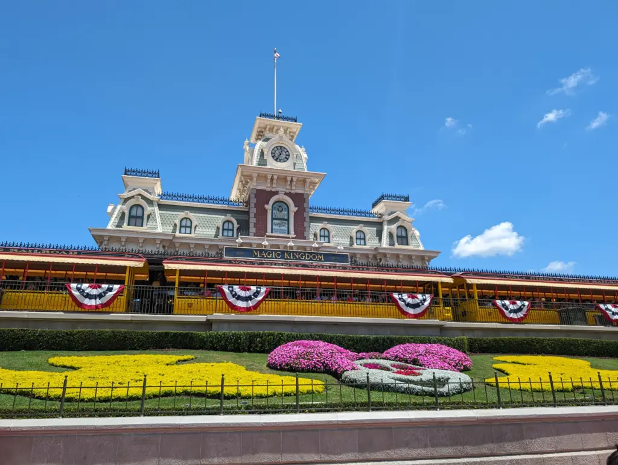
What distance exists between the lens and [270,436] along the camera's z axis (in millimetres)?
8094

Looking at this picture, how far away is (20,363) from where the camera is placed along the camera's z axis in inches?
527

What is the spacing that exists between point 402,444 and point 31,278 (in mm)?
19994

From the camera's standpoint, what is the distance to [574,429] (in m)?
9.40

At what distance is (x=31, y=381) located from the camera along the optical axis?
11039 mm

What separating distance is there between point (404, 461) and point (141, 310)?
15.5 m

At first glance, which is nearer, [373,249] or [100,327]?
[100,327]

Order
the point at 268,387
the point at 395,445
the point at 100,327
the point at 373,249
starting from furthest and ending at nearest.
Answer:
the point at 373,249
the point at 100,327
the point at 268,387
the point at 395,445

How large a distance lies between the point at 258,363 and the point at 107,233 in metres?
21.0

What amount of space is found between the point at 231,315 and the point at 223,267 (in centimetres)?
292

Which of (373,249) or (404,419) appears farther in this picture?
(373,249)

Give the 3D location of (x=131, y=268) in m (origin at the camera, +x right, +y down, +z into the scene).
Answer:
(-8.26, 1.69, 20.86)

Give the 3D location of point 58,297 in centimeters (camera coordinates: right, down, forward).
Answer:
(-1018, 262, 1816)

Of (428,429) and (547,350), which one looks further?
(547,350)

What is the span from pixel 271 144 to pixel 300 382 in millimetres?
26933

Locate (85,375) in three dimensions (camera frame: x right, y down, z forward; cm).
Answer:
(-592, 378, 1184)

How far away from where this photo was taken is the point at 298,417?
8.42 meters

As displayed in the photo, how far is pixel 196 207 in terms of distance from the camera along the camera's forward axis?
1400 inches

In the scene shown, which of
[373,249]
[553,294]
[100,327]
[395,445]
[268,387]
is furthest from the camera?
[373,249]

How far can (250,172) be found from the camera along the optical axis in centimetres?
3478

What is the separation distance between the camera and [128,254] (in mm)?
20906

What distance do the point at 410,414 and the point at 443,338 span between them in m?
10.9

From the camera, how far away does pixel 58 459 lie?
294 inches
